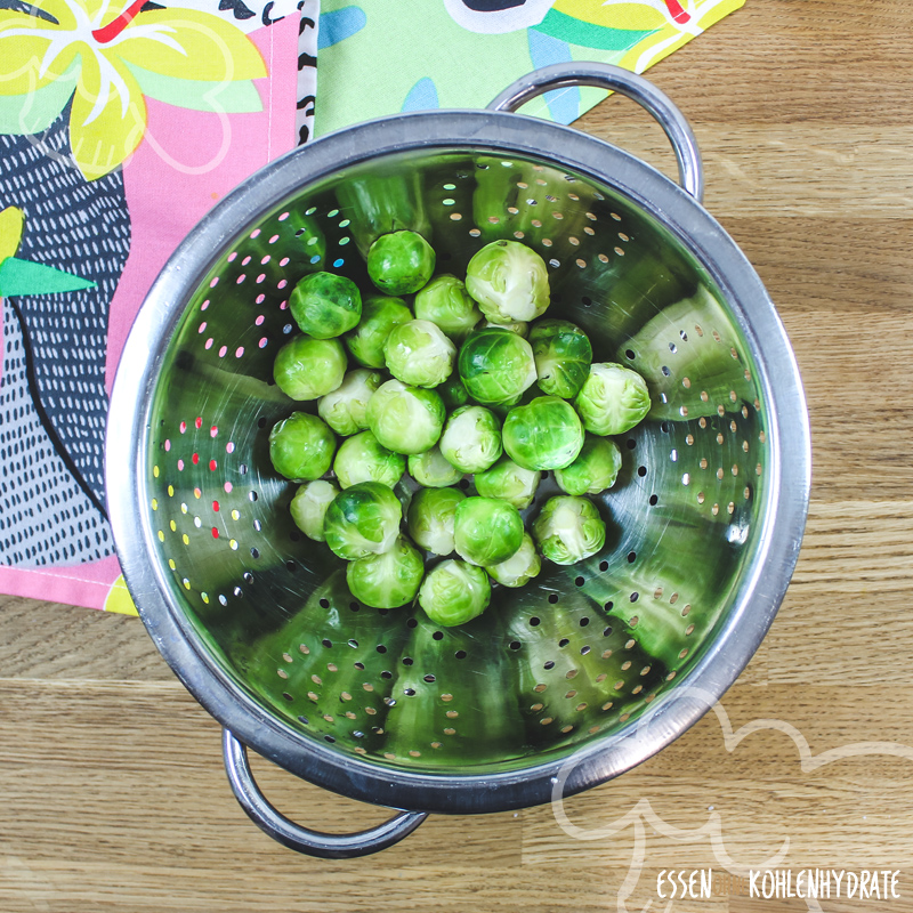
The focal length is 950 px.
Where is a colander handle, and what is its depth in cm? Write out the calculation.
Pixel: (623, 88)
Edge pixels: (534, 70), (696, 143)
Size in the image = √((696 − 534)² + (143 − 70)²) = 178 px
Actual size ≈ 6.5 cm
Depth = focal length × actual size / size in the image = 950 × 6.5 / 178 = 34.7 cm
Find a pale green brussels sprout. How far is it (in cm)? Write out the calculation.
Pixel: (508, 282)
Edge pixels: (476, 252), (541, 314)
Size in the image = √((541 − 476)² + (314 − 252)²) = 90 px
Actual size ≈ 3.6 cm
Depth = focal length × actual size / size in the image = 950 × 3.6 / 90 = 38.0 cm
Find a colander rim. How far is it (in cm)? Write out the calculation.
Pixel: (767, 538)
Edge pixels: (134, 326), (784, 589)
Size in the image = √((784 − 134)² + (589 − 326)²) = 701 px
Actual size ≈ 23.5 cm
Depth = focal length × actual size / size in the image = 950 × 23.5 / 701 = 31.8 cm
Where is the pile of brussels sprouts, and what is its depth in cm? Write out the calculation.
Pixel: (447, 426)
Edge pixels: (386, 234), (485, 607)
Size in the image = √((485 − 386)² + (607 − 234)²) = 386 px
Actual size ≈ 15.9 cm
Depth = focal length × actual size / size in the image = 950 × 15.9 / 386 = 39.1 cm
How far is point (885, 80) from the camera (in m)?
0.456
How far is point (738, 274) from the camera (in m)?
0.318
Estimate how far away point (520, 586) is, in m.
0.411
